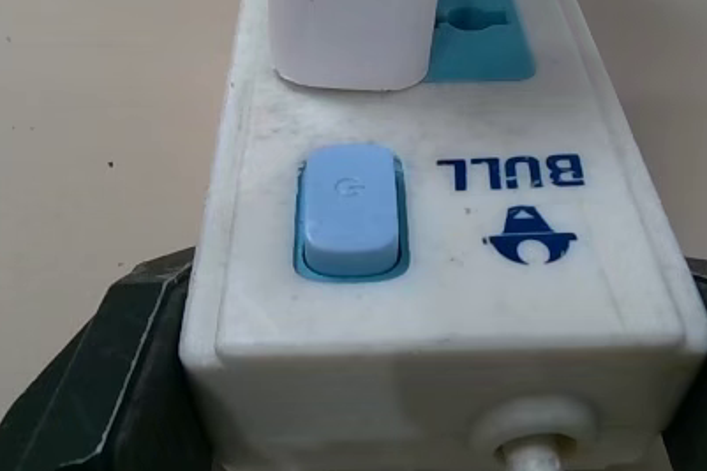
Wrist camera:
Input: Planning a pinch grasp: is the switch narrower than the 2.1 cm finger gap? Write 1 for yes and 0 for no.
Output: 1
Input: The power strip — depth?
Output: 7.2 cm
